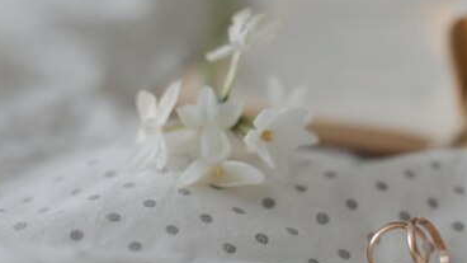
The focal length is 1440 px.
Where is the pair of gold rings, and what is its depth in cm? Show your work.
Position in the image: (413, 247)
Opposite edges: (367, 245), (448, 253)
Apparent span = √((448 - 367)² + (253 - 245)²) = 81 px
True span ≈ 2.9 cm
Depth = focal length × true span / apparent span = 1440 × 2.9 / 81 = 51.6 cm
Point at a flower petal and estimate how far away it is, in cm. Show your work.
Position in the image: (237, 174)
Opposite edges: (212, 179), (263, 173)
Apparent span = √((263 - 212)² + (179 - 173)²) = 51 px
True span ≈ 1.8 cm
Depth = focal length × true span / apparent span = 1440 × 1.8 / 51 = 50.8 cm
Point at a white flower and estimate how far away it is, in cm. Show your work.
Position in the image: (154, 127)
Opposite edges: (146, 167), (174, 81)
Apparent span = √((174 - 146)² + (167 - 81)²) = 90 px
True span ≈ 3.2 cm
Depth = focal length × true span / apparent span = 1440 × 3.2 / 90 = 51.2 cm
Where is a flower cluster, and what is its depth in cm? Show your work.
Position in the image: (223, 122)
Opposite edges: (135, 167), (302, 89)
Apparent span = √((302 - 135)² + (167 - 89)²) = 184 px
True span ≈ 6.6 cm
Depth = focal length × true span / apparent span = 1440 × 6.6 / 184 = 51.7 cm
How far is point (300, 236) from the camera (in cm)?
50.8
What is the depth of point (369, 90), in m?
0.71
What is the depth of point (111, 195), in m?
0.50
